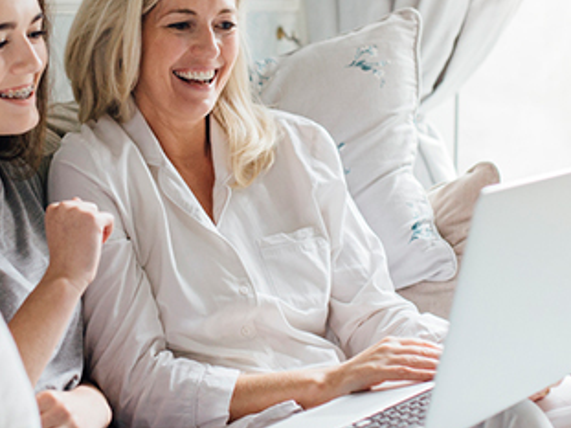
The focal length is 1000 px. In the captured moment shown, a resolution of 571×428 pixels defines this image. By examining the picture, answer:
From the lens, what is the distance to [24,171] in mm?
1422

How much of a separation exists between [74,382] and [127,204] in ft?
0.89

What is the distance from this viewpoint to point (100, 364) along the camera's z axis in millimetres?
1380

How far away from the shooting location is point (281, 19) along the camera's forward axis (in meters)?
2.64

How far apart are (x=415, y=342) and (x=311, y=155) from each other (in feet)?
1.41

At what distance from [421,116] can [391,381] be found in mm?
1095

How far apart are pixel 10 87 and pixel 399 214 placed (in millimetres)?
819

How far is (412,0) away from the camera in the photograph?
2.51m

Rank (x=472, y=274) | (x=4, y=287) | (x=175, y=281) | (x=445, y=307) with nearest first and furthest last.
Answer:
(x=472, y=274)
(x=4, y=287)
(x=175, y=281)
(x=445, y=307)

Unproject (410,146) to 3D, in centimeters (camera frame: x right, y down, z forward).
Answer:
(24, -13, 196)

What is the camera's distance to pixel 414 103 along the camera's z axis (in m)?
2.03

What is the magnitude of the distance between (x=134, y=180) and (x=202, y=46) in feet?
0.81

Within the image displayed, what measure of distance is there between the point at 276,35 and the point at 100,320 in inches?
55.3

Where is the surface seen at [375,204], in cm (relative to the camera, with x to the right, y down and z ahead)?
(17, -2, 186)

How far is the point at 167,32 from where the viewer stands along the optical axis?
156 centimetres

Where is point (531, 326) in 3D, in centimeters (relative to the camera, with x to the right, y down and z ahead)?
(26, 12, 109)

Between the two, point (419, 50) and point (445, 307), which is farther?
point (419, 50)

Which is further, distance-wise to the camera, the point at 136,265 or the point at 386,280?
the point at 386,280

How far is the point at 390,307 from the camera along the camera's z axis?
1591 millimetres

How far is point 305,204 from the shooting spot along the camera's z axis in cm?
161

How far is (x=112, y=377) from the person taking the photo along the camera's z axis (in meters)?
1.37

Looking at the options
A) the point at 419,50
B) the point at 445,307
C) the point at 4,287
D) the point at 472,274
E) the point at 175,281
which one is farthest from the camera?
the point at 419,50

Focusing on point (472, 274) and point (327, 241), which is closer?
point (472, 274)
